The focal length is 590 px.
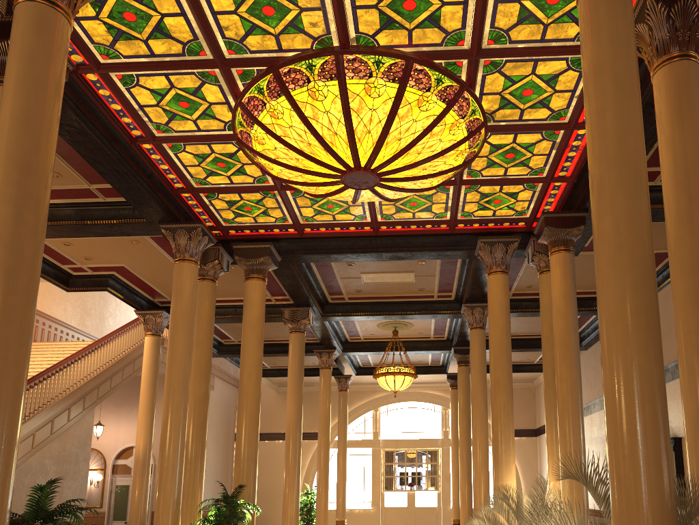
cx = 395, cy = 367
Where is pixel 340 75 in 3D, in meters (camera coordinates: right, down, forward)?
(-0.58, -2.83, 5.75)

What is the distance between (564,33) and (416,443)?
20.4m

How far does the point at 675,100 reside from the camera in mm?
4666

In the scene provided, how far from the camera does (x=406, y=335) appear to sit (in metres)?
16.8

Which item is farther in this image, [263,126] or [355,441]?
[355,441]

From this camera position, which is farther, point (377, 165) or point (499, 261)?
point (499, 261)

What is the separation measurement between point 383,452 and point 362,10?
819 inches

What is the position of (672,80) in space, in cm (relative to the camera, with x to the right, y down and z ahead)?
(215, -228, 470)

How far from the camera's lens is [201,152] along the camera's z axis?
7459mm

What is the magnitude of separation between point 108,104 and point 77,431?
9.42 m

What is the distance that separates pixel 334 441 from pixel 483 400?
13.5m

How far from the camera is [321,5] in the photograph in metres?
5.21

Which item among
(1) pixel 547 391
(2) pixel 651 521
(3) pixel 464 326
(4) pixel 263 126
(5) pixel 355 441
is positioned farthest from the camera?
(5) pixel 355 441

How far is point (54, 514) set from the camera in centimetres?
420

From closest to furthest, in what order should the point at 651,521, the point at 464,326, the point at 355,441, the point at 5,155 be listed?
the point at 651,521, the point at 5,155, the point at 464,326, the point at 355,441

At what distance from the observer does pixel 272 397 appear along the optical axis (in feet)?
84.8

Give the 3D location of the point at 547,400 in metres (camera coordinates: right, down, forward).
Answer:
(2.33, 0.49, 9.08)

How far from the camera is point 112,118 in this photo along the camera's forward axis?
6715mm

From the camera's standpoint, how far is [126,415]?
63.9 feet

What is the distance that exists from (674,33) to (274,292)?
9.57 metres

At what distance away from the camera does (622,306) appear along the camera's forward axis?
11.5 ft

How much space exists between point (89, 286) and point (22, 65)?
8599mm
